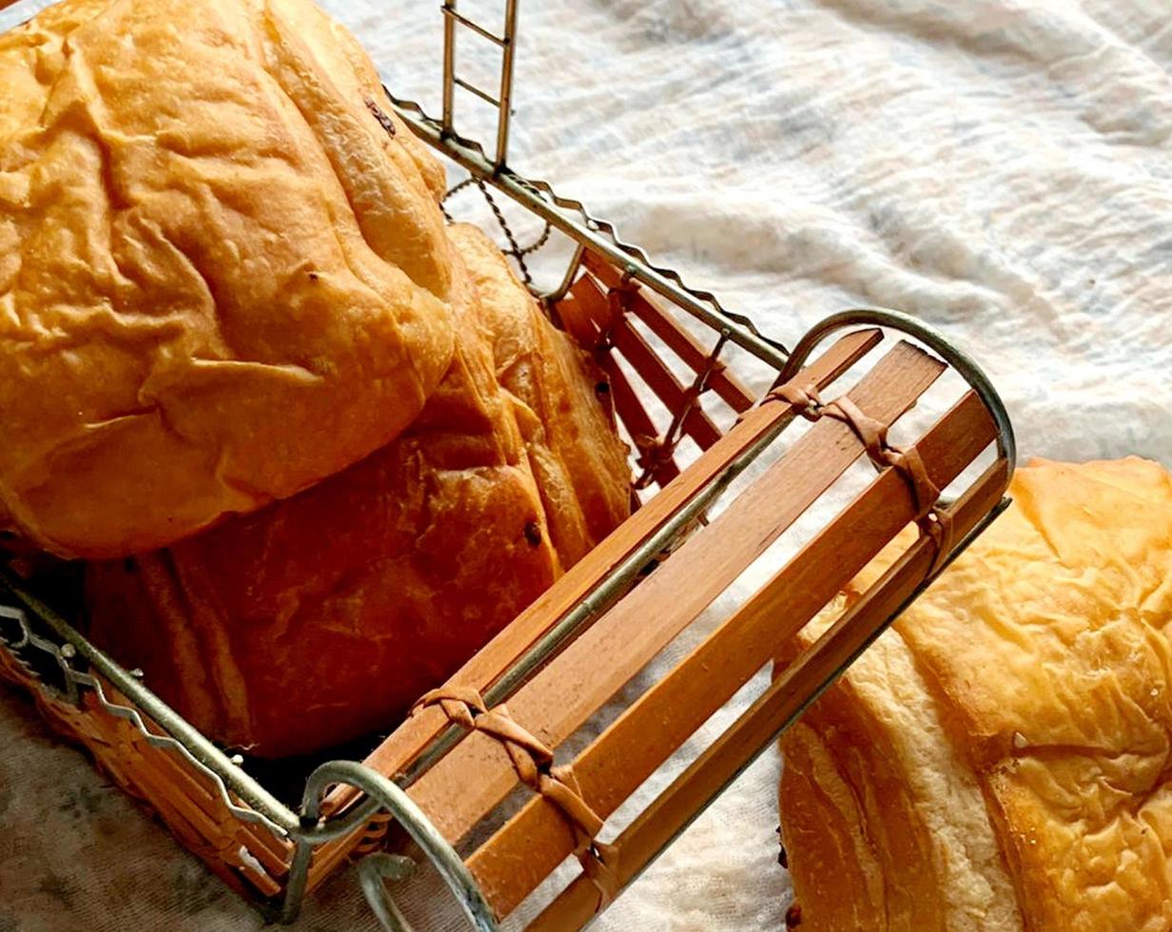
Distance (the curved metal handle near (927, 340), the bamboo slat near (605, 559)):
76 mm.
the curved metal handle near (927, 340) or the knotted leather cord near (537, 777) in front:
The knotted leather cord.
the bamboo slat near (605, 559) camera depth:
388 mm.
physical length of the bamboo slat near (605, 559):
136 mm.
